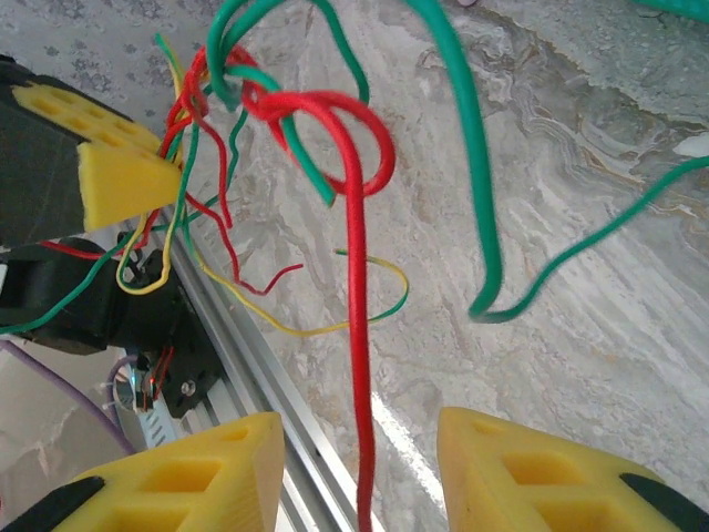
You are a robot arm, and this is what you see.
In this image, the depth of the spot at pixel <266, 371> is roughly 14.3 in.
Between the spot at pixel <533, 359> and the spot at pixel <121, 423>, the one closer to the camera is the spot at pixel <533, 359>.
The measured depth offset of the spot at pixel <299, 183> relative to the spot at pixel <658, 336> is 7.4 in.
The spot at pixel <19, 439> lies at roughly 22.0 in from the camera.
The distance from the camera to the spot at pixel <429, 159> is 13.2 in.
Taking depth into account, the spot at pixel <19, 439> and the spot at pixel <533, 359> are 25.4 in apart.
